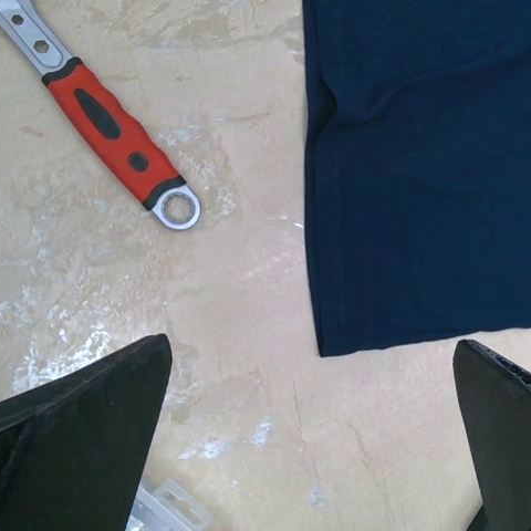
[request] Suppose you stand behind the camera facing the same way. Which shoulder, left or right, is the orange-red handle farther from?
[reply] right
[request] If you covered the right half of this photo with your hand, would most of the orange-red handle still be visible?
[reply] yes
